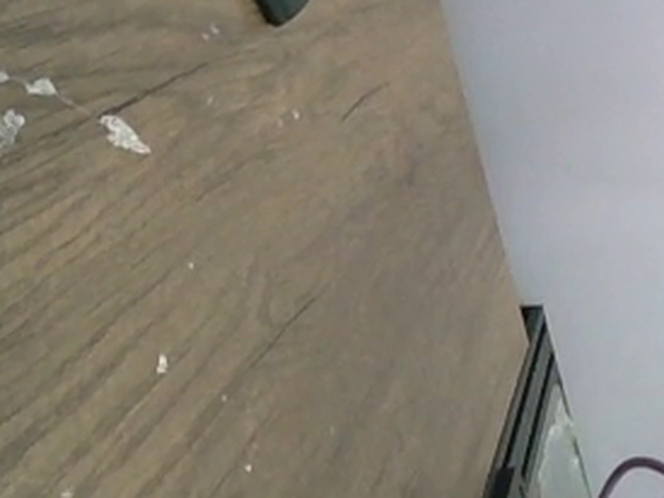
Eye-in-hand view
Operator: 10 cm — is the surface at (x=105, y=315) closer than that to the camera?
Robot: Nope
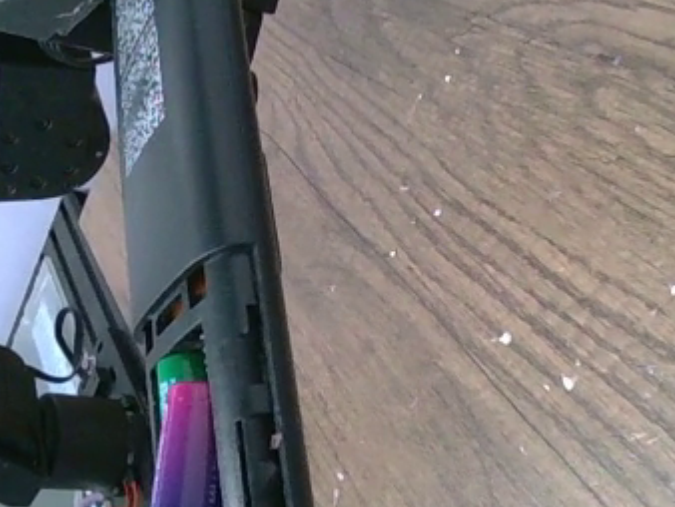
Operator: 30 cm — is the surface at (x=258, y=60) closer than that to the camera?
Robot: Nope
